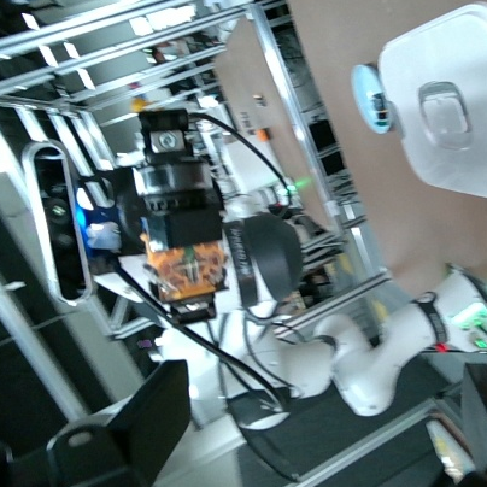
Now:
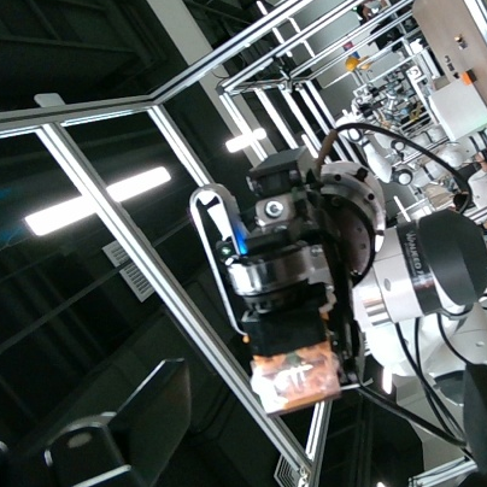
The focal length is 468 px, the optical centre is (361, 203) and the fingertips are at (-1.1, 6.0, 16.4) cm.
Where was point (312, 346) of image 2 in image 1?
[209, 244]
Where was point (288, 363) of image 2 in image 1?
[185, 258]
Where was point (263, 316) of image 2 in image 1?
[163, 213]
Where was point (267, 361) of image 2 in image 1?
[168, 253]
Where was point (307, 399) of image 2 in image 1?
[198, 291]
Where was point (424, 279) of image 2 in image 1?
[247, 270]
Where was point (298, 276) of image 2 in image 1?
[198, 184]
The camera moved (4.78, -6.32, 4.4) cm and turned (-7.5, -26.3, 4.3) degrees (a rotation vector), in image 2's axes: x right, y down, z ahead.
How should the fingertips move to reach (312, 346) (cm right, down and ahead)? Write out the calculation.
Same point in image 1: (209, 244)
Lens distortion: small
With the camera's turn undone = (209, 244) rotated by (7.5, 26.3, -4.3) degrees = (431, 184)
Disparity in y = 184 − 346 = -162 px
Pixels from centre = 184 − 203 = -19 px
Depth = (focal length × move down − pixels from centre × move ahead) / disparity = (468 × (-6.32) − (-19) × 4.4) / (-162) = (-2957.76 − (-83.6)) / (-162) = -2874.16 / (-162) = 17.7 cm
Right of the camera = (x − centre x) × depth / focal length = (312 − 361) × 17.7 / 468 = -1.9 cm
Down from the camera = (y − centre y) × depth / focal length = (346 − 203) × 17.7 / 468 = 5.4 cm
From the fingertips = (right, down, depth) − fingertips = (-1.9, 5.4, 17.7) − (-1.1, 6.0, 16.4) = (-0.8, -0.6, 1.3) cm
Would the fingertips close on that exact spot? maybe
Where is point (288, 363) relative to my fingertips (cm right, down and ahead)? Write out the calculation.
Same point in image 1: (185, 258)
Lens distortion: small
With the camera's turn undone = (185, 258) rotated by (7.5, 26.3, -4.3) degrees = (410, 198)
Disparity in y = 198 − 363 = -165 px
Pixels from centre = 198 − 203 = -5 px
Depth = (focal length × move down − pixels from centre × move ahead) / disparity = (468 × (-6.32) − (-5) × 4.4) / (-165) = (-2957.76 − (-22)) / (-165) = -2935.76 / (-165) = 17.8 cm
Right of the camera = (x − centre x) × depth / focal length = (288 − 361) × 17.8 / 468 = -2.8 cm
Down from the camera = (y − centre y) × depth / focal length = (363 − 203) × 17.8 / 468 = 6.1 cm
From the fingertips = (right, down, depth) − fingertips = (-2.8, 6.1, 17.8) − (-1.1, 6.0, 16.4) = (-1.7, 0.1, 1.4) cm
Would the fingertips close on that exact spot? maybe
